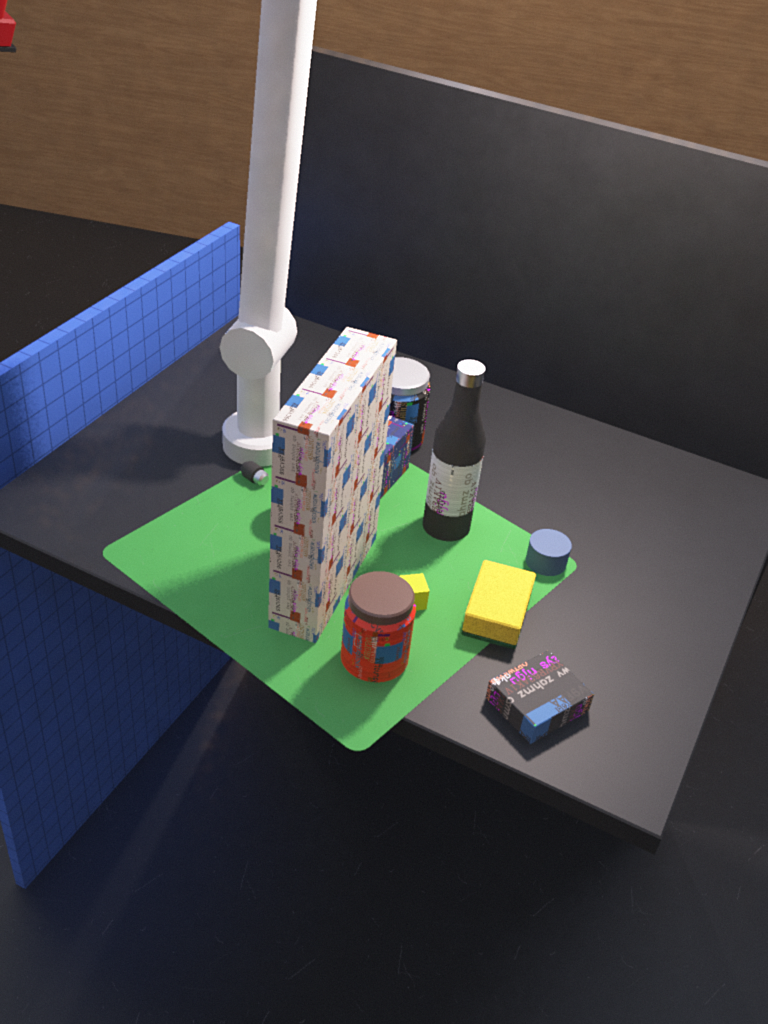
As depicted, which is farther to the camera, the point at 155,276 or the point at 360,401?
the point at 155,276

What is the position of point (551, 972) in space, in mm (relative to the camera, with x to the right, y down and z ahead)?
(277, 763, 1785)

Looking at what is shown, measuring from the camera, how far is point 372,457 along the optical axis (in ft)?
3.857

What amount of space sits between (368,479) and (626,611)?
0.340 meters

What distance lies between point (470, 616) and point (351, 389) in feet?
0.959

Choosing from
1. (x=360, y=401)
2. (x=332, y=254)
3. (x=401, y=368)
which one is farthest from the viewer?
(x=332, y=254)

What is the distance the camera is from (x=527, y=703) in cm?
109.3

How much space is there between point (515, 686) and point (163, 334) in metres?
0.801

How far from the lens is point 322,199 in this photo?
163.6 centimetres

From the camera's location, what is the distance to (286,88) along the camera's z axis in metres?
1.100

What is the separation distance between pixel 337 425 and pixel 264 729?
4.061ft

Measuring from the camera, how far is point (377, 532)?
1319 mm

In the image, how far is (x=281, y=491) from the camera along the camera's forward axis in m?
1.053

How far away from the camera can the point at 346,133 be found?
155.6 cm

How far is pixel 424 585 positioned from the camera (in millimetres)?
1212

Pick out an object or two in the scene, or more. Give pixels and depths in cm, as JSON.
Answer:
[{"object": "box", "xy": [539, 696], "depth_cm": 110.2}, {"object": "cylinder", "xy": [548, 552], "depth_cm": 126.9}]

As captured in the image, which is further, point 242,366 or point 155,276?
point 155,276

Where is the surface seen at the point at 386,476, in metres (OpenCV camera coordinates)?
(0.003, -0.045, 1.357)
